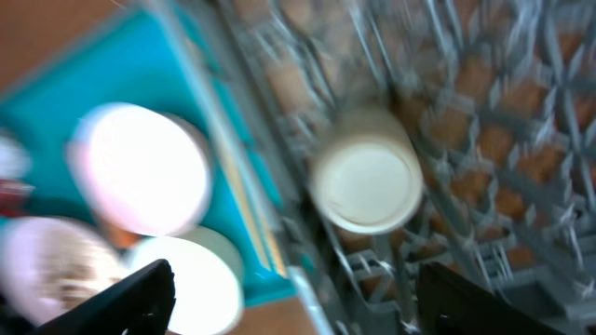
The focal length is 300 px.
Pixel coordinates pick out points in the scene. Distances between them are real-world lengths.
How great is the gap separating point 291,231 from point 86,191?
26.7 centimetres

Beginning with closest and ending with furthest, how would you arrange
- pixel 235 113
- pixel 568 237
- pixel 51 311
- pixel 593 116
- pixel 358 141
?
1. pixel 358 141
2. pixel 235 113
3. pixel 593 116
4. pixel 568 237
5. pixel 51 311

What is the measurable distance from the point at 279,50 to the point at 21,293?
1.497 ft

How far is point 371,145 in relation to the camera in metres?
0.15

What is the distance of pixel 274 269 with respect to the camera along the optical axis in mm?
323

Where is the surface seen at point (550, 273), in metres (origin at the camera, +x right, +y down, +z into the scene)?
(0.213, 0.089, 0.249)

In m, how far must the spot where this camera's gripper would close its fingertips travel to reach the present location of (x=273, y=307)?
0.28

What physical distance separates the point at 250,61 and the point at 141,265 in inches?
8.89

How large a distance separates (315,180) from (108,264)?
32.1cm

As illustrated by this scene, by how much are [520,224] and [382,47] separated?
0.606 ft

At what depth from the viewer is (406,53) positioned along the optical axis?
0.23 metres

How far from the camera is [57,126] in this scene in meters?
0.32

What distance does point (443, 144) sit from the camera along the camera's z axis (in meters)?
0.25

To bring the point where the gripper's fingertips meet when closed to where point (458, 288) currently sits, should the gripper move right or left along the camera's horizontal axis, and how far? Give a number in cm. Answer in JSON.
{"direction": "right", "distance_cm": 4.0}

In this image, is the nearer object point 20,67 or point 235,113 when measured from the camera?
point 235,113

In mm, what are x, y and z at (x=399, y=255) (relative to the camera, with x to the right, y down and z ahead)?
(95, 82, 276)

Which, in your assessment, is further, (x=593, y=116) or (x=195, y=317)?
(x=195, y=317)

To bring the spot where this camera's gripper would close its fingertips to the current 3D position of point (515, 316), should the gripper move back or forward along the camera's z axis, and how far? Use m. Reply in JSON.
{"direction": "back", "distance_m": 0.035}

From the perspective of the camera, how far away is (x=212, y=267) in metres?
0.28

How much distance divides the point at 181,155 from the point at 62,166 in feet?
0.58

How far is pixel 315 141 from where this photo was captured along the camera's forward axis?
0.869 ft

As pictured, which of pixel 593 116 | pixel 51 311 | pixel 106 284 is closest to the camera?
pixel 593 116

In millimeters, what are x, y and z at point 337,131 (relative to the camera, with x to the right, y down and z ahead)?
(24, -20, 174)

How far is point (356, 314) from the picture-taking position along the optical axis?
27.8cm

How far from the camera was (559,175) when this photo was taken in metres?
0.24

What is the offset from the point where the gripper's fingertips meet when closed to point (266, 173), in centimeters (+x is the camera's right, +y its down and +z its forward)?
(-1.9, -3.0, 11.3)

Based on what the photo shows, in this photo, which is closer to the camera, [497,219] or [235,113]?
[235,113]
